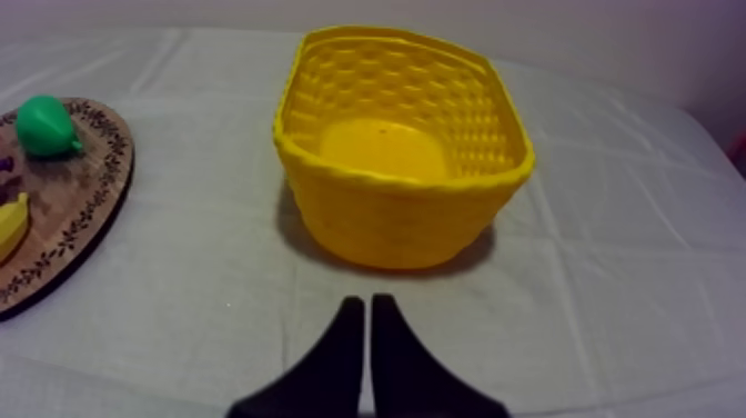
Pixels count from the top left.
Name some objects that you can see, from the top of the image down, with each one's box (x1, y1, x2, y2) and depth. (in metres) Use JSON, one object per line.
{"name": "yellow plastic basket", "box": [274, 27, 535, 269], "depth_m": 0.420}
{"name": "green toy fruit", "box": [16, 96, 82, 157], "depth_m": 0.310}
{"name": "round wooden board", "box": [0, 98, 133, 320], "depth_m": 0.304}

